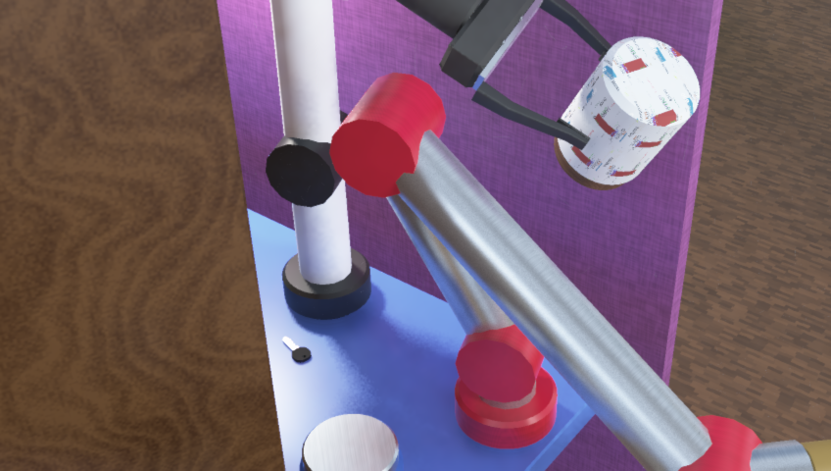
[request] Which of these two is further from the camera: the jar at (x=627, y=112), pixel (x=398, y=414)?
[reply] pixel (x=398, y=414)
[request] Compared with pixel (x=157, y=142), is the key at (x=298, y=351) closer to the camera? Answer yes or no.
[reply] no
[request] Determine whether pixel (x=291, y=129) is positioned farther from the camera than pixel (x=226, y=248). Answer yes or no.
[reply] yes
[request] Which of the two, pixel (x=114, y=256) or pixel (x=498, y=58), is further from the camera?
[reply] pixel (x=498, y=58)
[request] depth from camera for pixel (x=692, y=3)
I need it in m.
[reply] 0.961 meters
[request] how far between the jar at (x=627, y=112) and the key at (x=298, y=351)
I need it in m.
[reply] 0.431 meters
